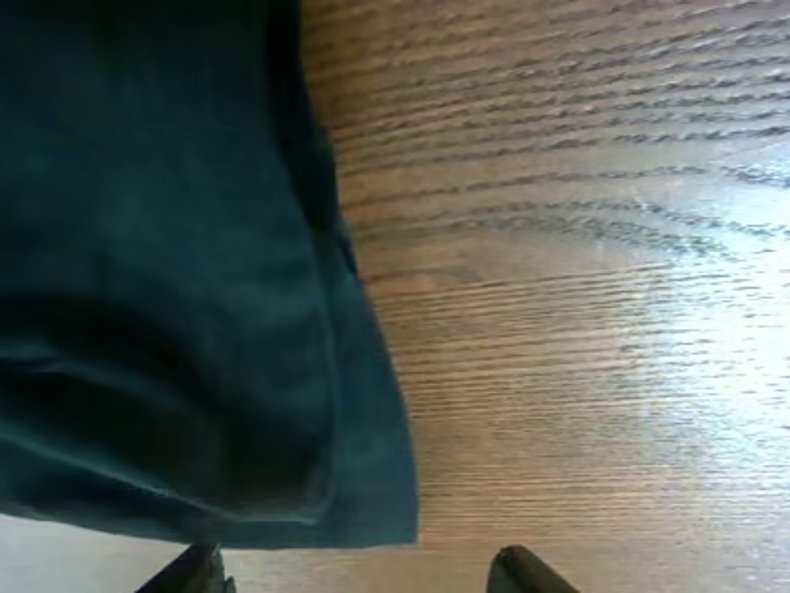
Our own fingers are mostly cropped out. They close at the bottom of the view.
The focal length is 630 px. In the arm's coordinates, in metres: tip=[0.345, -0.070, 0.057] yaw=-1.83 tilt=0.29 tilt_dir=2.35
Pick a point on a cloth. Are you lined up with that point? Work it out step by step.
Cloth: at (64, 338)
Spot straight below the gripper: (403, 318)
Error right in the image ≈ -0.082 m
Error up in the image ≈ -0.008 m
Image right, in the arm's axes = (cos(yaw), sin(yaw)) = (cos(-1.83), sin(-1.83)) = (-0.256, -0.967)
Image up, in the arm's axes = (-sin(yaw), cos(yaw)) = (0.967, -0.256)
Move = error right × image right + error up × image up = -0.082 × (-0.256, -0.967) + (-0.008) × (0.967, -0.256) = (0.013, 0.081) m
New position = tip + move = (0.345, -0.070) + (0.013, 0.081) = (0.358, 0.011) m
Distance to move = √(0.013² + 0.081²) = 0.082 m
Lined up (within 0.02 m)? 0.082 ≥ 0.02, so no
